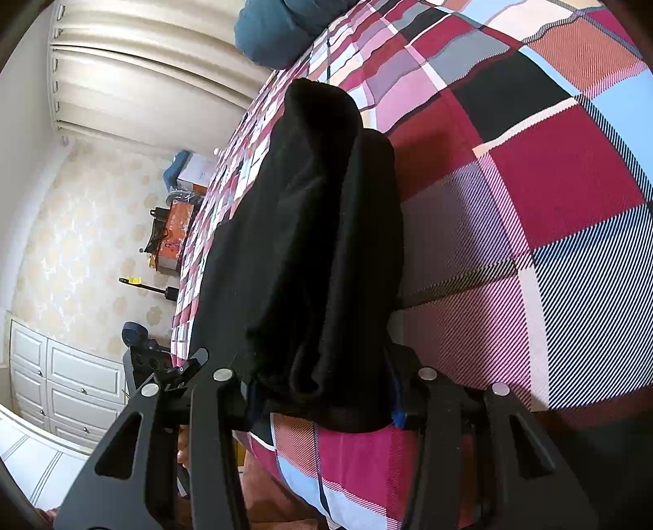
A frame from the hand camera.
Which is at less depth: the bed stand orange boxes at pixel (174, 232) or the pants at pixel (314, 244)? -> The pants.
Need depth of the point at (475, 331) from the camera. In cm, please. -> About 9.3 centimetres.
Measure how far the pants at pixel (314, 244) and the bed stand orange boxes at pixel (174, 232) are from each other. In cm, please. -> About 210.7 centimetres.
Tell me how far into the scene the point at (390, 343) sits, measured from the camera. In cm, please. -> About 10.7 centimetres.
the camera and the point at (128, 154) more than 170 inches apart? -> No.
